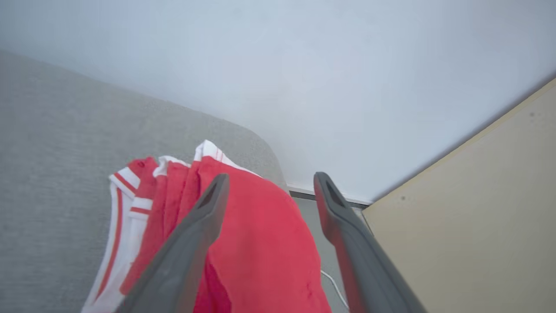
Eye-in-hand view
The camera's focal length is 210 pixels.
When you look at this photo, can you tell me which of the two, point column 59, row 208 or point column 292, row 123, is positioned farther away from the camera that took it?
Point column 292, row 123.
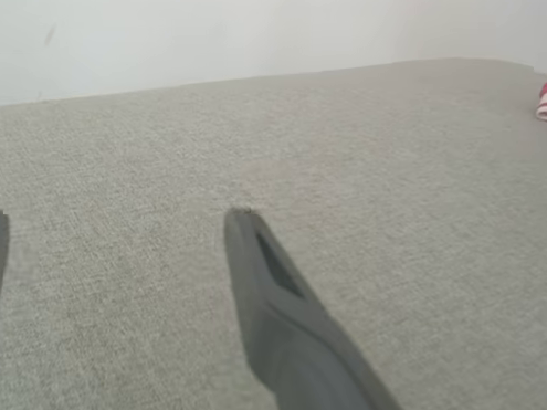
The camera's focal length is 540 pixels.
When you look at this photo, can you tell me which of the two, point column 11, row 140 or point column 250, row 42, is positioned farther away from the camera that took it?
Point column 250, row 42.
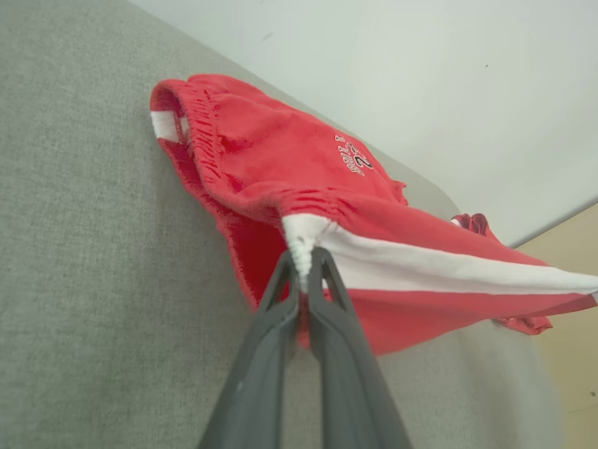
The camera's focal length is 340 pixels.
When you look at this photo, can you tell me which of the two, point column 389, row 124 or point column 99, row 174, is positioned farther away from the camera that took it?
Point column 389, row 124.
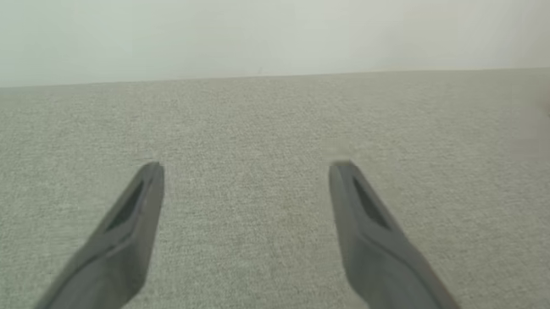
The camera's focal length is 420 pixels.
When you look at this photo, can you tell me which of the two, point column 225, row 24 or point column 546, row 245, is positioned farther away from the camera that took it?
Point column 225, row 24.
